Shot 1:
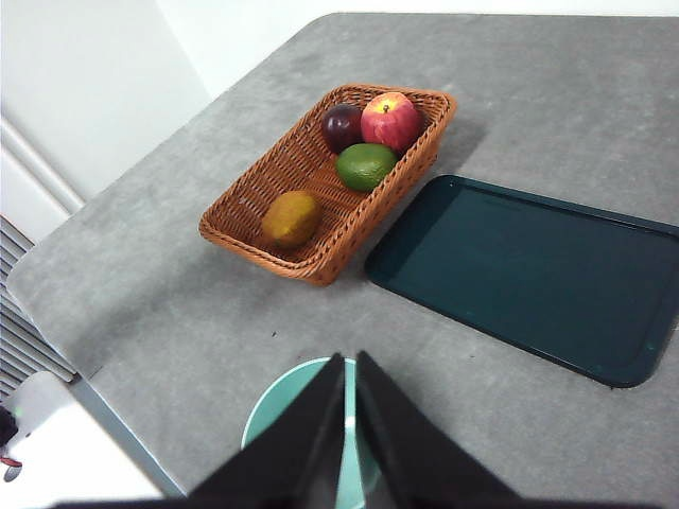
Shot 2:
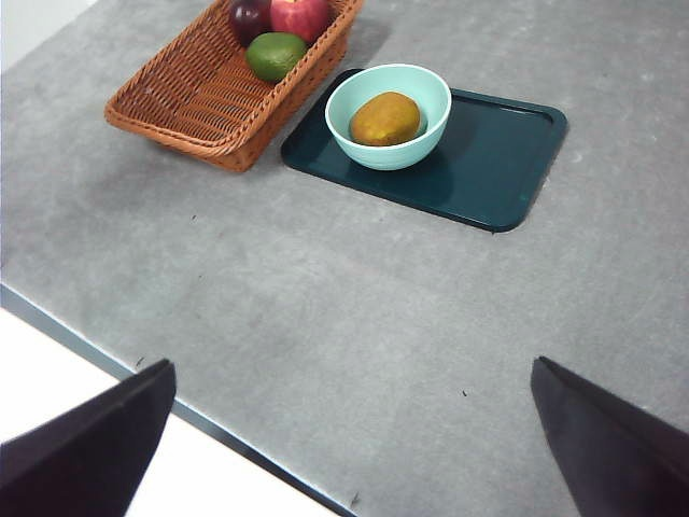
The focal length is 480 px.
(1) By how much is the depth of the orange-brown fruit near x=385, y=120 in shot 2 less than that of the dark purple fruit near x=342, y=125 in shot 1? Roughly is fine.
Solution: 0.11 m
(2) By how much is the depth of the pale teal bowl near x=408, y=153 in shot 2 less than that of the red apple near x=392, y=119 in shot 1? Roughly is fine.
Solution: 0.09 m
